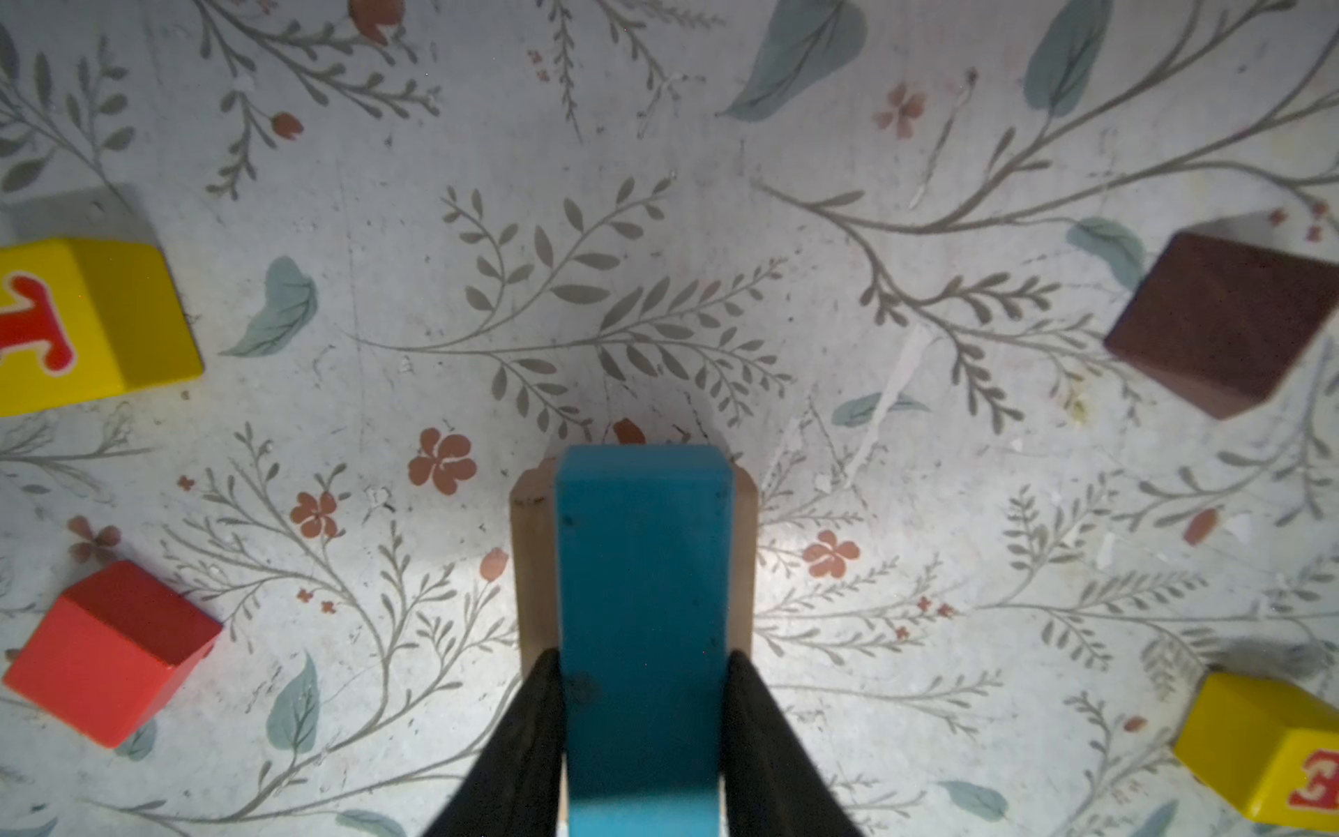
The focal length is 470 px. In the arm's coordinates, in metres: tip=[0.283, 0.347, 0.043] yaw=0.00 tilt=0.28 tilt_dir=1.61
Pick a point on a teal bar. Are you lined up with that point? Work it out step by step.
Teal bar: at (643, 614)
Going straight down, the gripper lands at: (640, 675)
Error right in the image: about 0.000 m
Error up in the image: about 0.023 m
Image right, in the arm's axes = (cos(yaw), sin(yaw)) = (cos(0.00), sin(0.00)) = (1.000, 0.000)
Image up, in the arm's axes = (-sin(yaw), cos(yaw)) = (0.000, 1.000)
Move = error right * image right + error up * image up = 0.000 * (1.000, 0.000) + 0.023 * (0.000, 1.000) = (0.000, 0.023) m
Goal = tip + move = (0.283, 0.347) + (0.000, 0.023) = (0.283, 0.370) m
Length of the move = sqrt(0.000^2 + 0.023^2) = 0.023 m
Lined up (within 0.02 m)? 0.023 >= 0.02, so no
